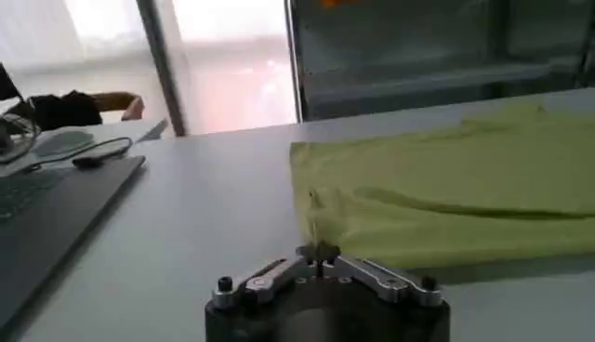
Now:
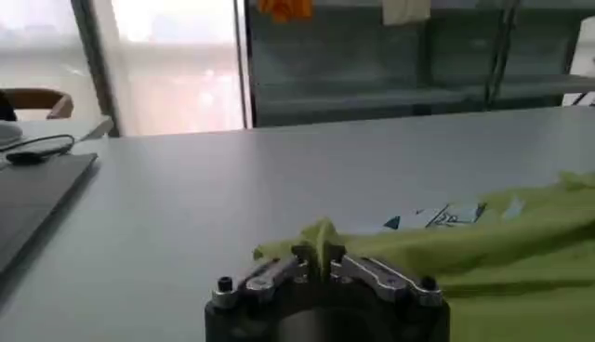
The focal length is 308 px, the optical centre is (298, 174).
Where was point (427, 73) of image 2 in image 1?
[502, 47]
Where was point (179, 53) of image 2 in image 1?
[235, 48]
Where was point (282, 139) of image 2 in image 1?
[324, 135]
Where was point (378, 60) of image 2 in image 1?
[442, 37]
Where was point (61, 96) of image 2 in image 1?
[134, 98]
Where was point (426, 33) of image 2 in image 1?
[501, 0]
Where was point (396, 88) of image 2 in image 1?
[463, 67]
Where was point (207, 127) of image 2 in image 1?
[263, 120]
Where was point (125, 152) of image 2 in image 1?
[172, 153]
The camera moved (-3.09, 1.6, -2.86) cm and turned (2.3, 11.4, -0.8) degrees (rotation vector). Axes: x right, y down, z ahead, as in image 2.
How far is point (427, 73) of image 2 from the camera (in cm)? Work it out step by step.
Match in image 1: (502, 47)
Lens distortion: small
With the camera's turn undone = (502, 47) rotated by (-2.3, -11.4, 0.8) degrees = (422, 75)
Shift in x = 422 − 427 = -5 px, too small to triangulate
Depth by eye ≈ 159.4 cm
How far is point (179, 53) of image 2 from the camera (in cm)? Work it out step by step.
Match in image 1: (235, 48)
Lens distortion: small
With the camera's turn undone = (235, 48) rotated by (-2.3, -11.4, 0.8) degrees = (171, 54)
Shift in x = 171 − 179 = -8 px, too small to triangulate
Depth by eye ≈ 153.8 cm
